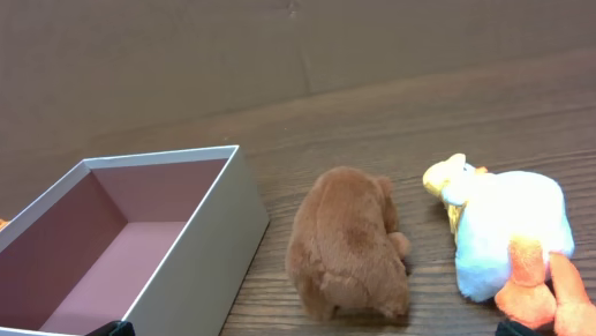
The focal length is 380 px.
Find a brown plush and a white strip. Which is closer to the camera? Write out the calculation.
Brown plush: pixel (349, 248), depth: about 23.8 cm
White strip: pixel (193, 155), depth: about 34.9 cm
Depths: 23.8 < 34.9
Answer: brown plush
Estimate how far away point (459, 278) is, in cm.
26.5
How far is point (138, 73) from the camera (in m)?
0.62
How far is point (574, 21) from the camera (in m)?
0.50
